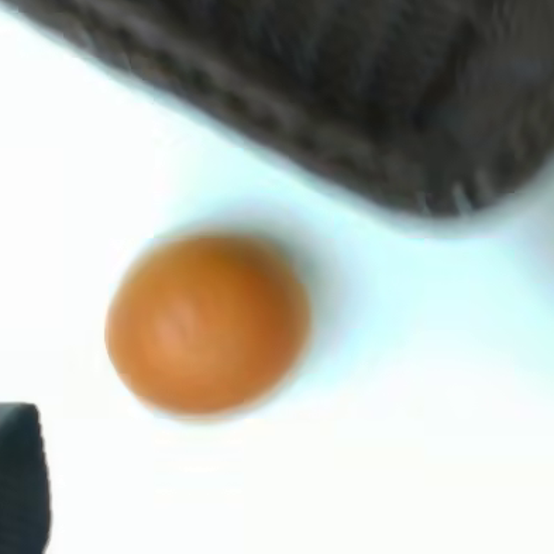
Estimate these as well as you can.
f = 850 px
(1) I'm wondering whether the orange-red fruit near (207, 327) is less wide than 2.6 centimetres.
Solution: no
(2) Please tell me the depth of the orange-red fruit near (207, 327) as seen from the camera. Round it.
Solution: 0.26 metres
